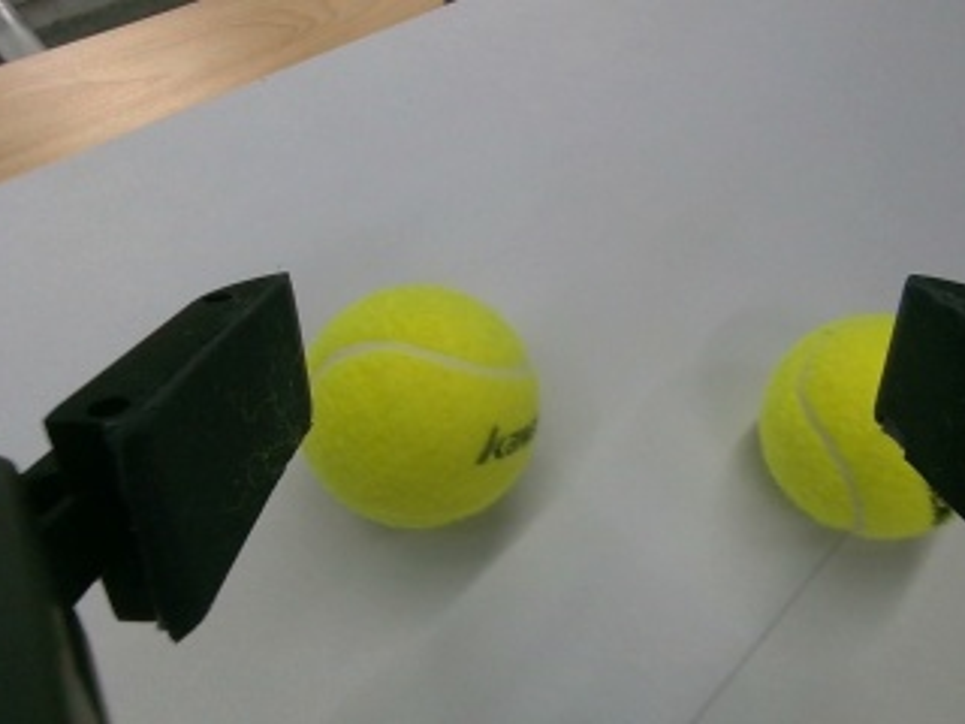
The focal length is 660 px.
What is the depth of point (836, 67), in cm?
35.0
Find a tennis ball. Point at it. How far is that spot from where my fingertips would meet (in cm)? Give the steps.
Where the fingertips would meet: pixel (580, 333), depth ≈ 10.8 cm
Tennis ball: pixel (426, 384), depth ≈ 15.4 cm
Forward = object depth - fingertip depth = 15.4 - 10.8 = 4.6 cm
Right of the fingertips ≈ -3.4 cm
Down from the fingertips ≈ 1.0 cm
Total distance = √(forward² + right² + down²) = √(4.6² + (-3.4)² + 1.0²) = 5.8 cm
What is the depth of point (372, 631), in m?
0.18
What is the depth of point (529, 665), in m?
0.18
